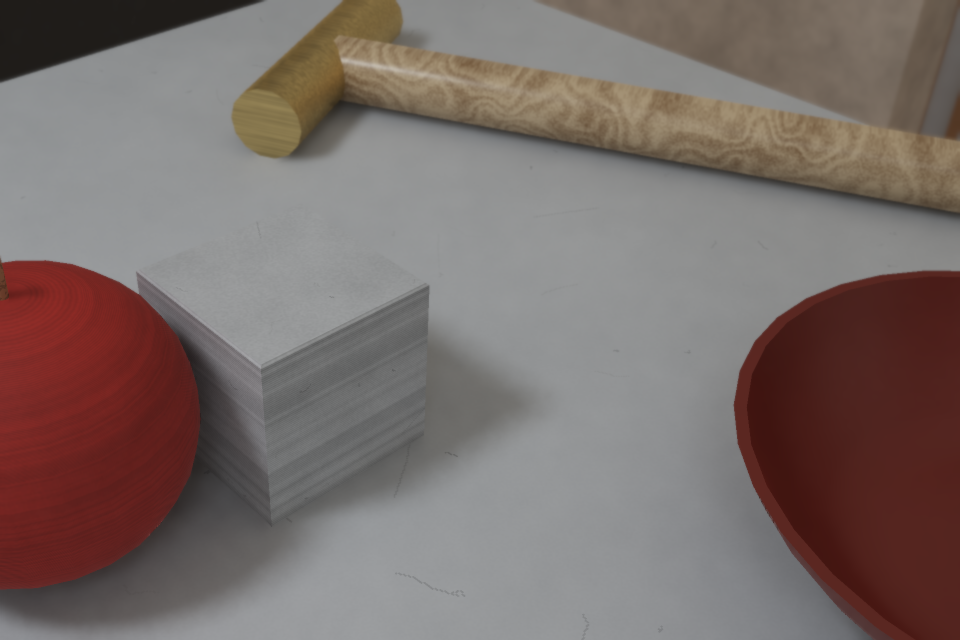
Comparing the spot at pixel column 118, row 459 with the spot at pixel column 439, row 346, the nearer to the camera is the spot at pixel column 118, row 459.
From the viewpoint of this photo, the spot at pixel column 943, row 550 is 28 cm away.
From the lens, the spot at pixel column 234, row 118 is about 42 cm away.
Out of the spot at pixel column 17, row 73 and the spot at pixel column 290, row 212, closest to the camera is the spot at pixel column 290, row 212.
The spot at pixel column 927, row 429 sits 31 cm from the camera.
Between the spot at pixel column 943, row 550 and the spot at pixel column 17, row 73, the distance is 48 cm.
